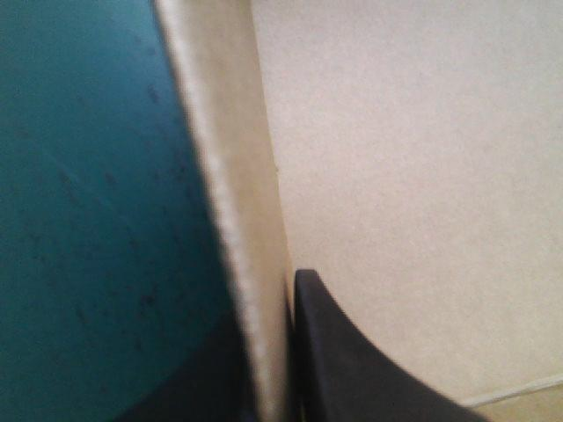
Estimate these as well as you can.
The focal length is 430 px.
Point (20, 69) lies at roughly 15.6 cm from the camera.
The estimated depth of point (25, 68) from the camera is 15.6 cm.
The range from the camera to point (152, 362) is 17.6 cm.
